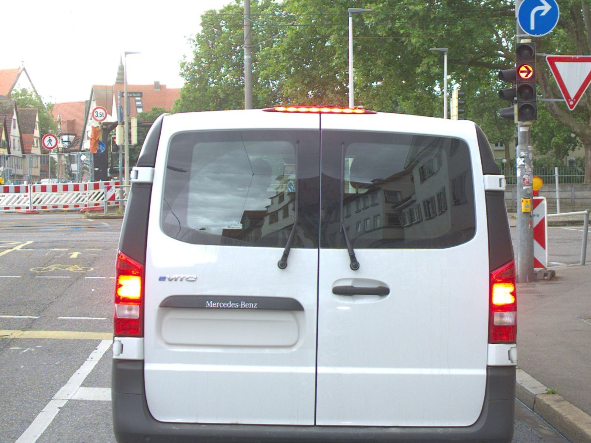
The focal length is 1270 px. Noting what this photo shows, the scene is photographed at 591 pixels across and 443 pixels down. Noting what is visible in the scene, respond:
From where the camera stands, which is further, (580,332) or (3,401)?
(580,332)

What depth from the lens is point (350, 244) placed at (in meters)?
5.44

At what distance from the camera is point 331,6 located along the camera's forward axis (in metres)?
45.2

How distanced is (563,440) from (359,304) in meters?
2.95

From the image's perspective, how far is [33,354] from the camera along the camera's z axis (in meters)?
11.0

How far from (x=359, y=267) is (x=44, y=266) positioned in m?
15.1

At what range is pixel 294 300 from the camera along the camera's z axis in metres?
5.46

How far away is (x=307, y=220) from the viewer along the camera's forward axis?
550 centimetres

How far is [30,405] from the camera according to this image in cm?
876

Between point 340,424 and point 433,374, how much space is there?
0.46m

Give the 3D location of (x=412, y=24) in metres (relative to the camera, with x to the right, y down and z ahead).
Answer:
(3.84, -6.41, 41.46)

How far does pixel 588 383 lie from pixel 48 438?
3.99 metres

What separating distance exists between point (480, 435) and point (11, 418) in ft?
12.4

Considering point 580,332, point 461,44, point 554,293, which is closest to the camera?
point 580,332

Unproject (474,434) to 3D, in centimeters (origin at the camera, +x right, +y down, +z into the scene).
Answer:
(77, 91, 547)

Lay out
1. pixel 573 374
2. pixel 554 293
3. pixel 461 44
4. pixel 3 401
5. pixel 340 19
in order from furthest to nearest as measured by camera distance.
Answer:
pixel 340 19 > pixel 461 44 > pixel 554 293 > pixel 573 374 > pixel 3 401

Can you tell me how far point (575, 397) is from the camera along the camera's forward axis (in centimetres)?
863

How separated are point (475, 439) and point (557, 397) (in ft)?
10.8

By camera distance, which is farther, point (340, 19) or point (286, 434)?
point (340, 19)

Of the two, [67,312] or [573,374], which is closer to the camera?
[573,374]

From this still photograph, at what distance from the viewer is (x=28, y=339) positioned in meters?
11.8

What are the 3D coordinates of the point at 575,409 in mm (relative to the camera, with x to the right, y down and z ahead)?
(1830, 1224, 8268)

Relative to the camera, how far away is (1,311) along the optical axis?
1393cm
